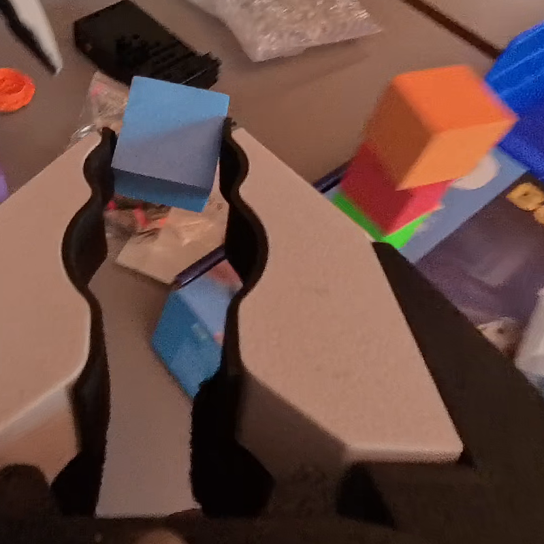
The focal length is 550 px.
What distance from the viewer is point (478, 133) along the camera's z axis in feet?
0.551

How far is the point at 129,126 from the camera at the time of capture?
124mm

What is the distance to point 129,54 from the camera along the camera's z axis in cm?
37.6

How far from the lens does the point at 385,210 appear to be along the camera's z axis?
0.642ft

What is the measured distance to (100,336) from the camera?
3.02 inches
